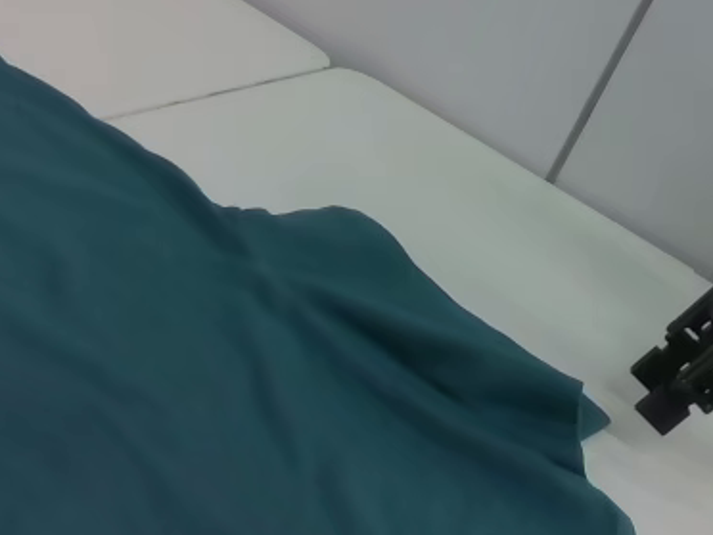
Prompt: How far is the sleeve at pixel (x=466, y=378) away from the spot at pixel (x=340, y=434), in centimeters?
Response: 7.8

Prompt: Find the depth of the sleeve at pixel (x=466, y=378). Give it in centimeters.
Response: 51.5

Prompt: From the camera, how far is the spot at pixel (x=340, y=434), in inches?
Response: 18.2

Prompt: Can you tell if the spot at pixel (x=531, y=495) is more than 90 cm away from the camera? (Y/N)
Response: N.

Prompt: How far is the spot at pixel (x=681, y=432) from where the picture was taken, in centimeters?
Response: 58.9

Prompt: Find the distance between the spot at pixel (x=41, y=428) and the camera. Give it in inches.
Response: 15.8

